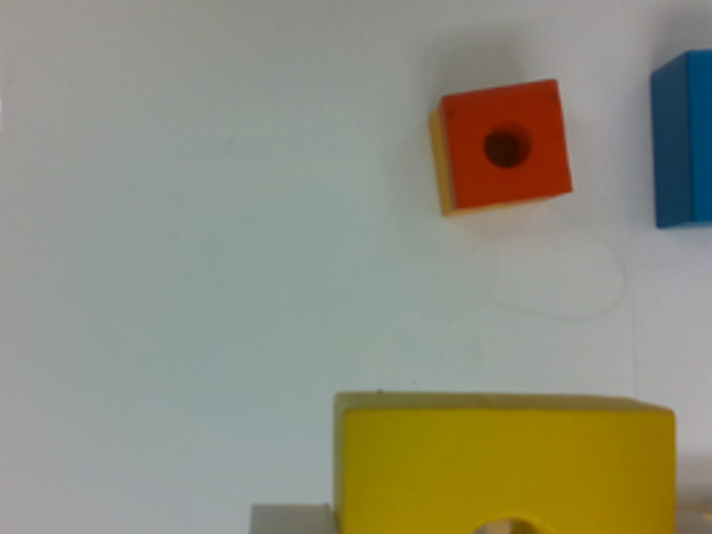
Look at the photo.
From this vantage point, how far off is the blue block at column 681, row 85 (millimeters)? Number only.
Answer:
289
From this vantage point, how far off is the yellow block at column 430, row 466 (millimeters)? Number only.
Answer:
117
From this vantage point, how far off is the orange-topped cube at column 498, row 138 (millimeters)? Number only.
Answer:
295
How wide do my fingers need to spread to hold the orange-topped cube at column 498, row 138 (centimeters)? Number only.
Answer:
4
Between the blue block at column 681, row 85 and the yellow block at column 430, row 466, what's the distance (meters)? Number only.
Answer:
0.23
